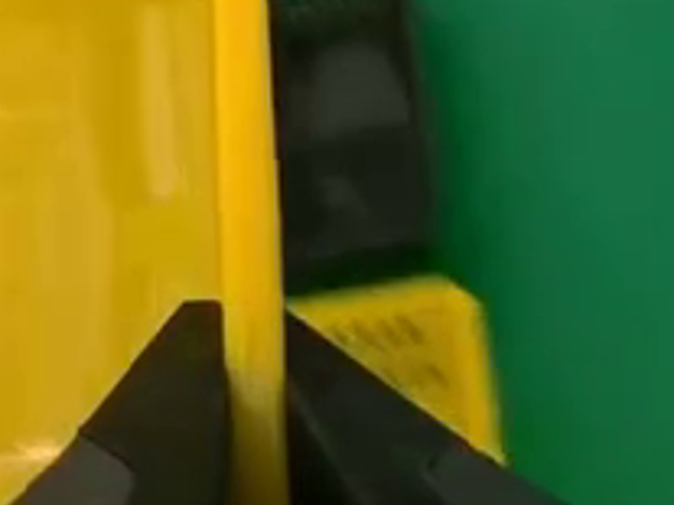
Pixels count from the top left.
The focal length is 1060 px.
Prompt: I want the one farther from the camera, point x=470, y=490 or point x=190, y=89.
Response: point x=190, y=89

Prompt: I want the one farther from the camera, point x=53, y=259 or point x=294, y=79.
Response: point x=294, y=79

Prompt: I want the one farther from the camera, point x=252, y=346 or point x=301, y=219.
Response: point x=301, y=219

Prompt: Is it more than 200 millimetres from the camera to point x=633, y=327?
Response: yes

